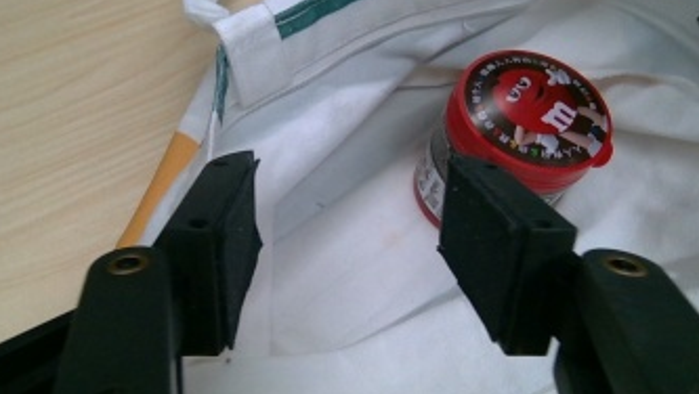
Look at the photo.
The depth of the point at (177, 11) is 11.6 in.
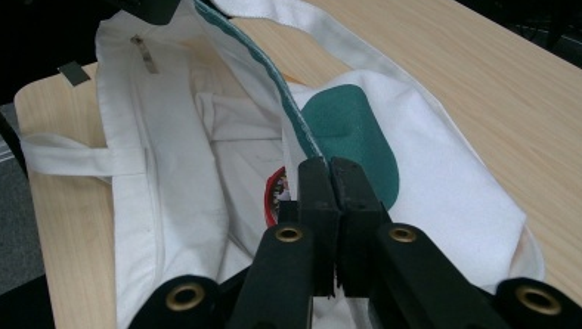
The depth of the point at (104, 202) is 11.1 in.
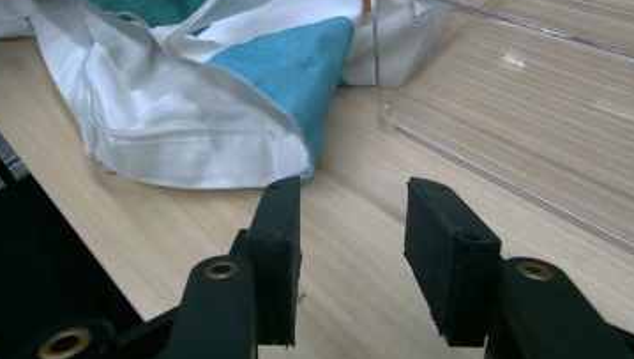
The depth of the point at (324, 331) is 5.8 in.
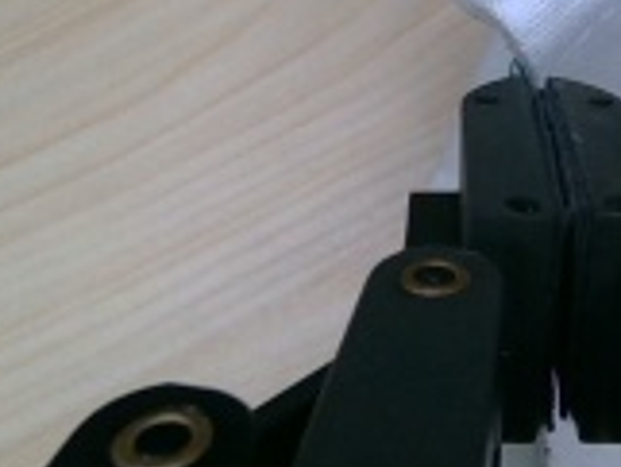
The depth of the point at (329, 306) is 8.6 in.
